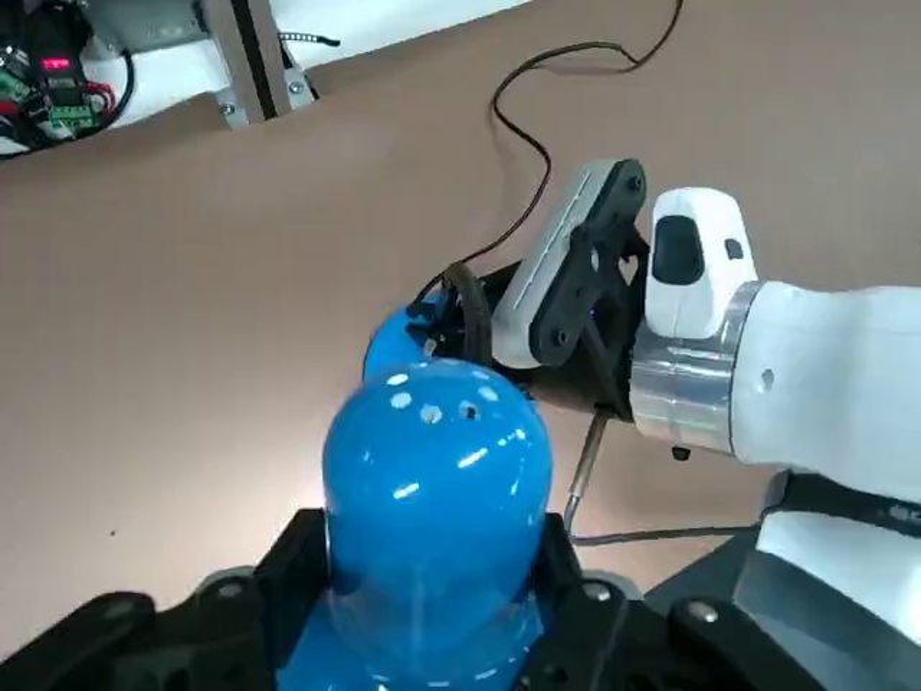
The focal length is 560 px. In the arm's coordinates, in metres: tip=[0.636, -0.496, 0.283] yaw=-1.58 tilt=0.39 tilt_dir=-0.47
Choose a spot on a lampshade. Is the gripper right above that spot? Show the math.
Lampshade: pixel (433, 510)
Where the gripper would land: (433, 534)
Error right in the image: about -0.005 m
Error up in the image: about 0.008 m
Image right, in the arm's axes = (cos(yaw), sin(yaw)) = (cos(-1.58), sin(-1.58)) = (-0.009, -1.000)
Image up, in the arm's axes = (-sin(yaw), cos(yaw)) = (1.000, -0.009)
Move = error right * image right + error up * image up = -0.005 * (-0.009, -1.000) + 0.008 * (1.000, -0.009) = (0.008, 0.005) m
Goal = tip + move = (0.636, -0.496) + (0.008, 0.005) = (0.644, -0.491) m
Length of the move = sqrt(0.008^2 + 0.005^2) = 0.009 m
Lined up (within 0.02 m)? 0.009 < 0.02, so yes
